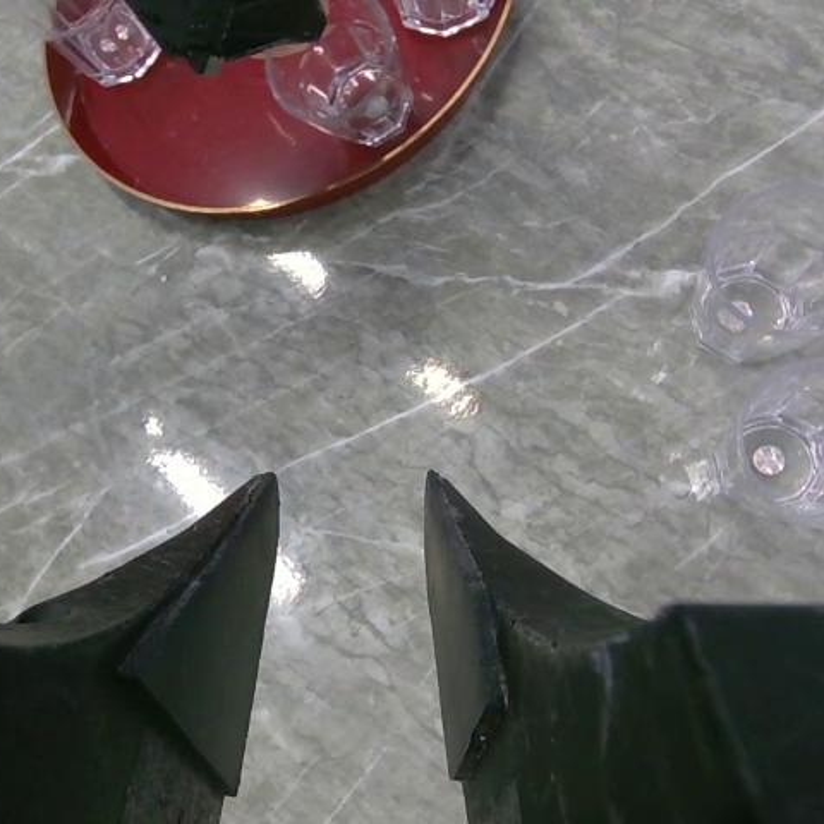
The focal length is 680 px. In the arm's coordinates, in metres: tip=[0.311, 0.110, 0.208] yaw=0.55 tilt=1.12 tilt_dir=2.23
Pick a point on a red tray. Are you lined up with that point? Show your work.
Red tray: at (189, 141)
Where the gripper would land if lowered straight down: (452, 533)
Gap right in the picture ≈ -0.156 m
Gap up in the picture ≈ 0.239 m
Picture right, in the arm's axes = (cos(yaw), sin(yaw)) = (cos(0.55), sin(0.55)) = (0.853, 0.523)
Picture up, in the arm's axes = (-sin(yaw), cos(yaw)) = (-0.523, 0.853)
Move = gap right · picture right + gap up · picture up = -0.156 · (0.853, 0.523) + 0.239 · (-0.523, 0.853) = (-0.258, 0.122) m
Goal = tip + move = (0.311, 0.110) + (-0.258, 0.122) = (0.053, 0.232) m
Length of the move = √((-0.258)² + 0.122²) = 0.285 m
Lined up (within 0.02 m)? 0.285 ≥ 0.02, so no
